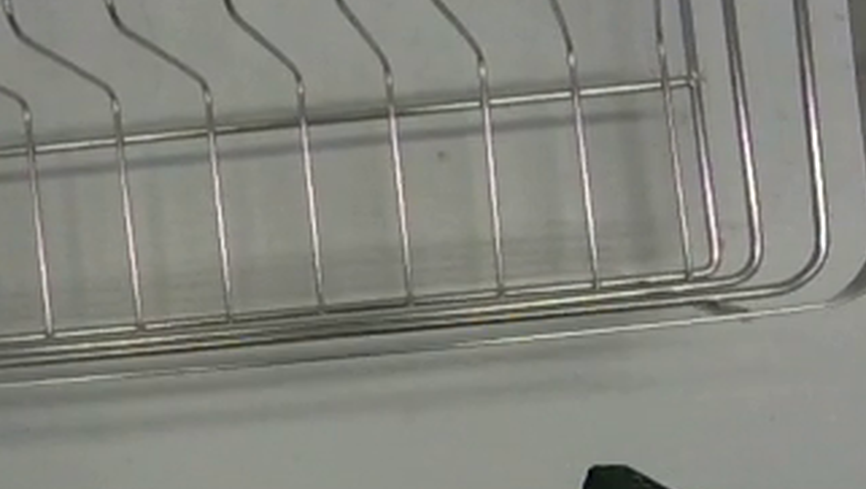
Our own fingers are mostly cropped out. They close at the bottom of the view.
Prompt: What's the left-right separation from the fingertips to the rack at [147, 44] in meters? Reply in plain English.
Response: The arm's lateral step to align the jaws with the rack at [147, 44] is 0.048 meters to the left.

Prompt: What depth does the camera see the rack at [147, 44] at in meters? Reply in plain English.
Response: The rack at [147, 44] appears at a camera distance of 0.371 meters.

